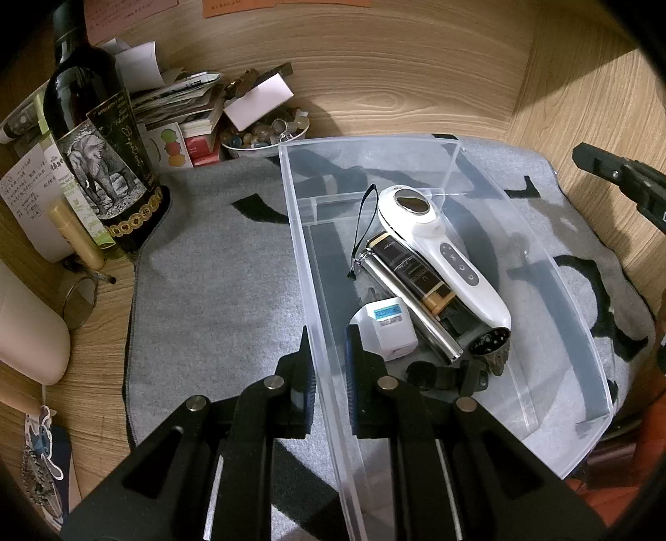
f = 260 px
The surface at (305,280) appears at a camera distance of 10.8 cm.
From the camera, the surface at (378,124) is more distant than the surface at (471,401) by 28.8 cm.
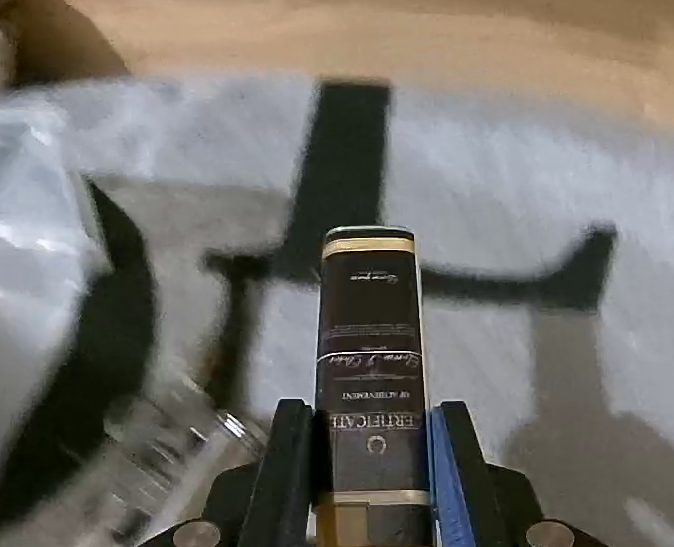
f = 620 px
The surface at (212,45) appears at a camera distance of 36.8 cm.
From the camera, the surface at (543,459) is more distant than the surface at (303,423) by 7.7 cm.
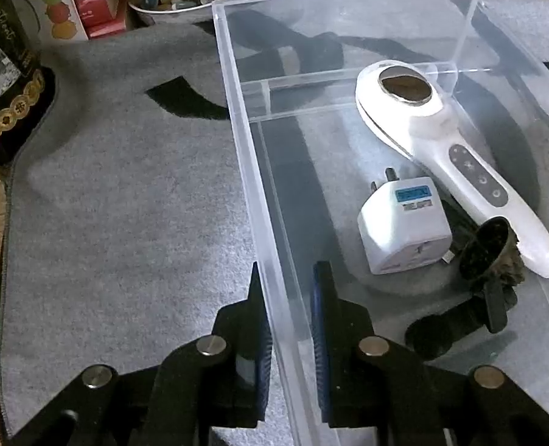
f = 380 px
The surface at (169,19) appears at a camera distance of 23.3 cm.
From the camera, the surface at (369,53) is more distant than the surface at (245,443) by 6.8 cm.
